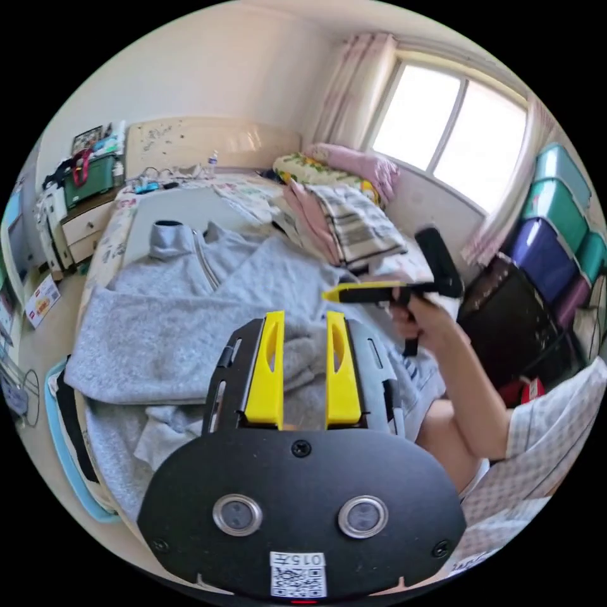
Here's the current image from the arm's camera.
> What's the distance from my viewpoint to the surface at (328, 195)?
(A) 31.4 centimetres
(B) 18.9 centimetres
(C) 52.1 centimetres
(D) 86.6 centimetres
C
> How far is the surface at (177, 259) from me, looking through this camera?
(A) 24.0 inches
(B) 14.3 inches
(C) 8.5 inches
B
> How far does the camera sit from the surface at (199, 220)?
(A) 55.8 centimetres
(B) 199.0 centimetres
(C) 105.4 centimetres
A
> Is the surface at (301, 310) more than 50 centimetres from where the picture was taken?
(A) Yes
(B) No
B
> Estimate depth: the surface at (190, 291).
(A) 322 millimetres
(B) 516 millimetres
A
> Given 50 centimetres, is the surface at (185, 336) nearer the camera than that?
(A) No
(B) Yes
B
